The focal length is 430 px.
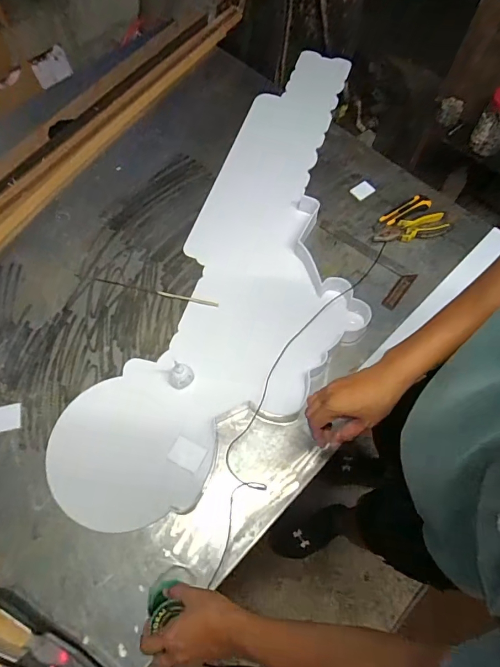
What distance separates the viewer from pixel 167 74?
1303 mm

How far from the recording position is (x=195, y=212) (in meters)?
1.070

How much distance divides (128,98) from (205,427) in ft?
3.288

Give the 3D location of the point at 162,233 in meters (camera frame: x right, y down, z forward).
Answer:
(-0.210, -0.239, 1.025)

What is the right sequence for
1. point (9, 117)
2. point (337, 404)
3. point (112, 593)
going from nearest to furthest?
point (337, 404) < point (112, 593) < point (9, 117)

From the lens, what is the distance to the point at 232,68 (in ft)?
4.581

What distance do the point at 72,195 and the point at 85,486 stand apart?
0.704 m

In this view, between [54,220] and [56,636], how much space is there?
0.850m

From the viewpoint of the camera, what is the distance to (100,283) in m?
0.960

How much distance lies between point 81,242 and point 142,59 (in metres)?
0.649

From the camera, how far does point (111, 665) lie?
66.4 cm

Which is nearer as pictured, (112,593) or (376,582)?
(112,593)

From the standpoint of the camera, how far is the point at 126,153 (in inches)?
45.71

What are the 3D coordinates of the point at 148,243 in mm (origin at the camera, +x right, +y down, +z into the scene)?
(-243, -215, 1018)

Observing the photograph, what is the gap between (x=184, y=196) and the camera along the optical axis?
1081 millimetres

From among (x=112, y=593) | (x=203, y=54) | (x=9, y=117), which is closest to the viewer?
(x=112, y=593)

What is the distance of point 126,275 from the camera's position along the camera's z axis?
0.968 meters

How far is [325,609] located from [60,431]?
1.080 metres

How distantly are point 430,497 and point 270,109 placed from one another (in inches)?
47.23

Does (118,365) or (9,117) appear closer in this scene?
(118,365)

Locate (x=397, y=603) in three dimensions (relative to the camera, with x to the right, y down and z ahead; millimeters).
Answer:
(464, 849, 1342)

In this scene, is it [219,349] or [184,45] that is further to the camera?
[184,45]

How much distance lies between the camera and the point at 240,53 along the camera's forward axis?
201.2 cm
